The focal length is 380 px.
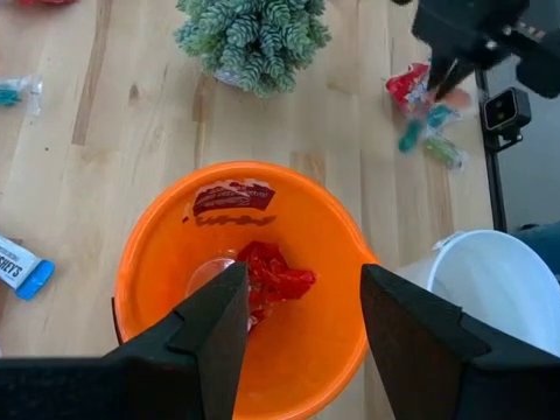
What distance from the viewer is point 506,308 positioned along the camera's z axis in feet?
1.221

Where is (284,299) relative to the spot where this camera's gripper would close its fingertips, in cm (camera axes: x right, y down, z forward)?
(-0.4, 6.0, 22.9)

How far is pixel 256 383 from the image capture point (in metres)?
0.272

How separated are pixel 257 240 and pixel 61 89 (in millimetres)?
244

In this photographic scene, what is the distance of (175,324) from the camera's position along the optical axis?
0.224 feet

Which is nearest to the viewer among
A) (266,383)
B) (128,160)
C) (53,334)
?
(266,383)

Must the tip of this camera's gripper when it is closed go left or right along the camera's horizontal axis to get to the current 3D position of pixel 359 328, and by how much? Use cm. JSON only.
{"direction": "right", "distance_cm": 4.5}

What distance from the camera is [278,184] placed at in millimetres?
271

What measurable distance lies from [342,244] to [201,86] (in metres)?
0.246

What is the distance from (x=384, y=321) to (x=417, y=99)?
0.435 meters

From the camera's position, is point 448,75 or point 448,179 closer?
point 448,75

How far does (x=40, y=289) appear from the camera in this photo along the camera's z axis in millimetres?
313

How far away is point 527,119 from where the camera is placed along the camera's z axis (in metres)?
0.476

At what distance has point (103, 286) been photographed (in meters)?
0.330

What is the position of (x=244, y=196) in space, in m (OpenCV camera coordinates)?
(-0.027, -0.010, 0.285)

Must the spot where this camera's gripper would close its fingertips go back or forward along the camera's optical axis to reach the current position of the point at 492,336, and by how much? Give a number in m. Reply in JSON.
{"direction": "back", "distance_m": 0.044}

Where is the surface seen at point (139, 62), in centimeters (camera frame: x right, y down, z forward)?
(-14.9, -15.6, 39.8)

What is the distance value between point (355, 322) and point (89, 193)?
263 mm

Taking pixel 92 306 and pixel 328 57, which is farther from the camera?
pixel 328 57

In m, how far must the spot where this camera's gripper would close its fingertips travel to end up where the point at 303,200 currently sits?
0.170

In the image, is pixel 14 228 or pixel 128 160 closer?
pixel 14 228

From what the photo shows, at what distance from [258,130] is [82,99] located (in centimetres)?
18.0

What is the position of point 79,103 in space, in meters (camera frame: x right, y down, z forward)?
(-0.197, -0.105, 0.367)

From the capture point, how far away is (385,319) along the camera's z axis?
0.286ft

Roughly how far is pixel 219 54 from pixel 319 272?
20.8 cm

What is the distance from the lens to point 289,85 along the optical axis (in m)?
0.356

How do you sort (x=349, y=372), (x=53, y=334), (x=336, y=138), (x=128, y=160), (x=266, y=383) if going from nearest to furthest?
(x=349, y=372) < (x=266, y=383) < (x=53, y=334) < (x=128, y=160) < (x=336, y=138)
